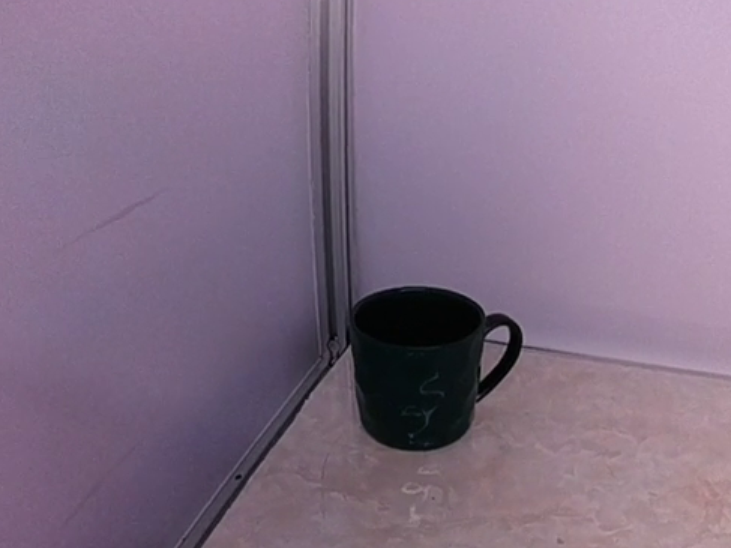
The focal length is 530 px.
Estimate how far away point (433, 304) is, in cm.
37.3
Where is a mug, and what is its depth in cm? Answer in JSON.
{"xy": [434, 401], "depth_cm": 33.1}
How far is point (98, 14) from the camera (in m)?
0.190
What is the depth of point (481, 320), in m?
0.343
